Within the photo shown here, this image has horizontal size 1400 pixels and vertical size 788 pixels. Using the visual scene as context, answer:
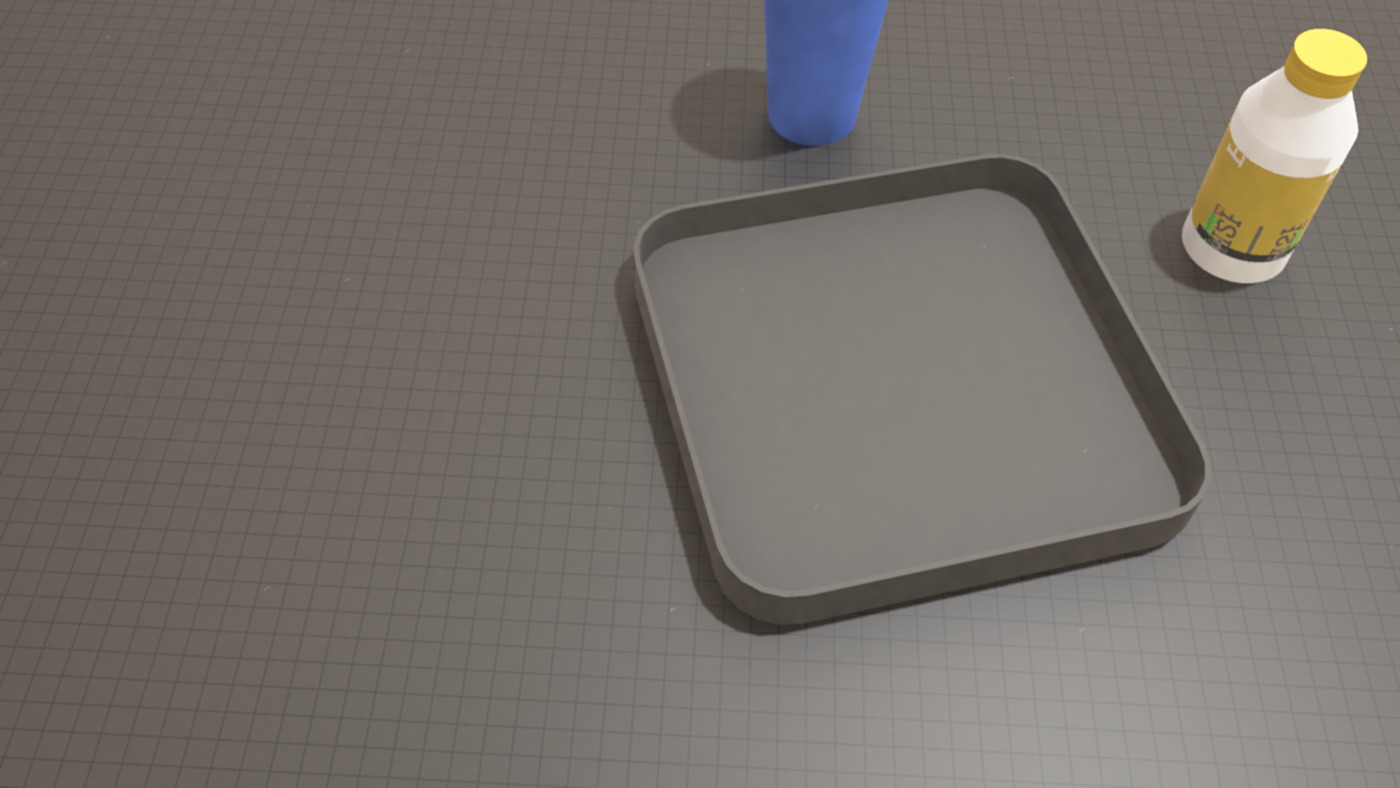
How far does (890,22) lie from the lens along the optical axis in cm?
77.6

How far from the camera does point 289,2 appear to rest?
2.549ft

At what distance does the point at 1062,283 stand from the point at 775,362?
5.90 inches

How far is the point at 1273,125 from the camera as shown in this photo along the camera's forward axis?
1.963ft

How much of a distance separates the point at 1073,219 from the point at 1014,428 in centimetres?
11.7

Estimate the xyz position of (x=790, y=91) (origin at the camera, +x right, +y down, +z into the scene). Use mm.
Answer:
(46, -153, 688)

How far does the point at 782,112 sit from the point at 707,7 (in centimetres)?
11.4

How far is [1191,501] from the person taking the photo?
56.3 centimetres

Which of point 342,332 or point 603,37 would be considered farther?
point 603,37

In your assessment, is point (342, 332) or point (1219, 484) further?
point (342, 332)

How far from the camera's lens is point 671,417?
0.61 meters

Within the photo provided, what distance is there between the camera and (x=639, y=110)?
73.0 cm

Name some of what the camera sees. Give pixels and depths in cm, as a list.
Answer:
- bottle (1276, 161): 60.4 cm

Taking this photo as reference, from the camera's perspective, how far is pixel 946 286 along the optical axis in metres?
0.66

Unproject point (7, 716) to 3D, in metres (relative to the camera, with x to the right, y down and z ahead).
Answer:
(-0.268, 0.125, 0.524)

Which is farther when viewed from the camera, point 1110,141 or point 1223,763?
point 1110,141

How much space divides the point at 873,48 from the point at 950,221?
0.309 ft

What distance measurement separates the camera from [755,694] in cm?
53.5
